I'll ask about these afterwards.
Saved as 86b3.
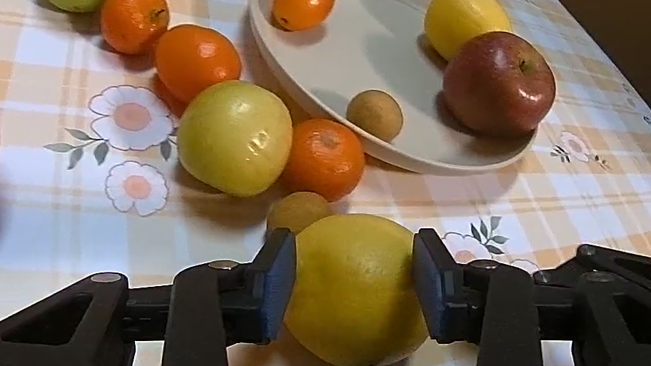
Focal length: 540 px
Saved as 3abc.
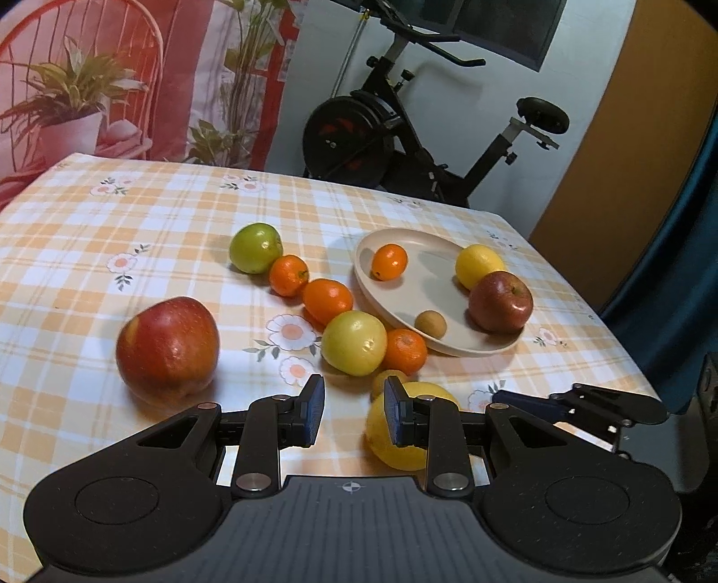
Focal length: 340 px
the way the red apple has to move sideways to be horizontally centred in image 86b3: left.
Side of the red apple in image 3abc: left.
